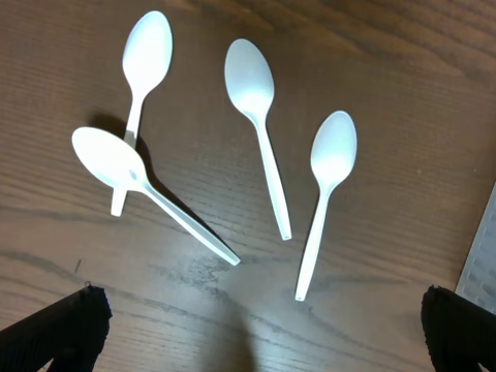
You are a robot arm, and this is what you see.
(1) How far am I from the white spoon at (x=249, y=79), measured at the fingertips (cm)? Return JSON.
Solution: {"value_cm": 21}
